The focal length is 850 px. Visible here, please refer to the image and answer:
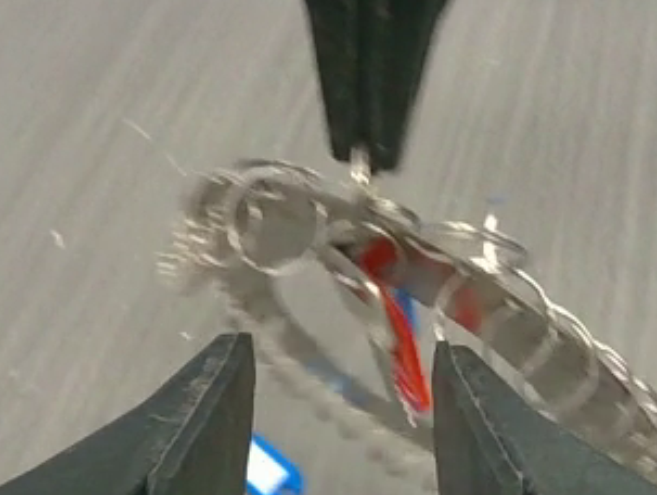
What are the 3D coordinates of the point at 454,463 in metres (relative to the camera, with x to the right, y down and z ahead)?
(0.018, 0.030, 0.119)

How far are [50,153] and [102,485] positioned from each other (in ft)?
1.625

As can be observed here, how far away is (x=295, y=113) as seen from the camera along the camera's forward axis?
0.533m

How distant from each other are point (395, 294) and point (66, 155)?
41.5 centimetres

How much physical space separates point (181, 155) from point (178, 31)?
125 mm

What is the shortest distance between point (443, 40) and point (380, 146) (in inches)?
16.60

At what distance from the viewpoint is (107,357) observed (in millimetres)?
441

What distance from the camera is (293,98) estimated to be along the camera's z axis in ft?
1.778

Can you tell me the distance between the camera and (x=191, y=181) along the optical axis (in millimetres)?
510

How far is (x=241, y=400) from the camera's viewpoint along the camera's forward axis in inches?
5.38

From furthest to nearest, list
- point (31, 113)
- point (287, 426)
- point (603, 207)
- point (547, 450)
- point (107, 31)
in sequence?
1. point (107, 31)
2. point (31, 113)
3. point (603, 207)
4. point (287, 426)
5. point (547, 450)

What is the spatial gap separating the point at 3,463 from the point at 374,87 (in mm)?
342

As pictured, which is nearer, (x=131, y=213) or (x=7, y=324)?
(x=7, y=324)

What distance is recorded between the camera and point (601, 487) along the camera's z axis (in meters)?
0.081

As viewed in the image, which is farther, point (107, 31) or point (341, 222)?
point (107, 31)

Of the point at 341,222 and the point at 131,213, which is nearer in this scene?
the point at 341,222

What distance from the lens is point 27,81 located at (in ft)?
1.953

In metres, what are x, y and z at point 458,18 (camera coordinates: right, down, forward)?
(0.087, -0.152, 0.566)

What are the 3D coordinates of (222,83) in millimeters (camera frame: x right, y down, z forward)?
(-69, -107, 562)

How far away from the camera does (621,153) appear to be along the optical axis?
1.547ft

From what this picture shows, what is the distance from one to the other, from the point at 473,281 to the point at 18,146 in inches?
17.99

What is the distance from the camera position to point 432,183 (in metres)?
0.479

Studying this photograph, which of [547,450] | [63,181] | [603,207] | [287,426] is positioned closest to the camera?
[547,450]
